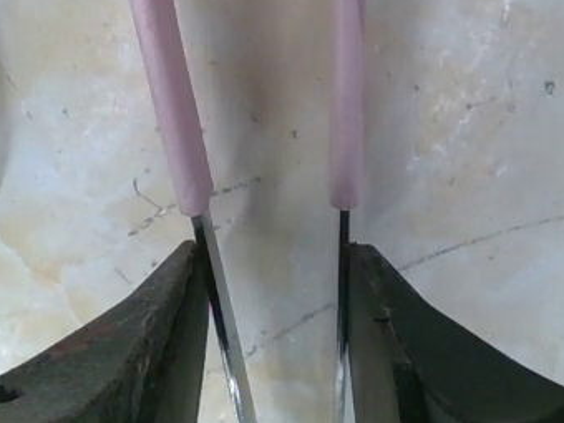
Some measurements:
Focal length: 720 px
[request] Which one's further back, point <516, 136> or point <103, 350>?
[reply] I think point <516, 136>.
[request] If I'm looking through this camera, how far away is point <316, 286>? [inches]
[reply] 6.6 inches.
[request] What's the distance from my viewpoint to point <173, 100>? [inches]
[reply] Estimated at 5.6 inches.
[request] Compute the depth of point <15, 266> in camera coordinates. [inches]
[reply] About 6.6 inches.
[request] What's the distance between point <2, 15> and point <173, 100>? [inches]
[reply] ~1.6 inches
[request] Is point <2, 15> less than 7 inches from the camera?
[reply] Yes
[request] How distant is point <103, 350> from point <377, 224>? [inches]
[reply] Around 3.3 inches, point to point.
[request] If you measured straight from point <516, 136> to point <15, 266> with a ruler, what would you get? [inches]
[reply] I'd say 4.6 inches.
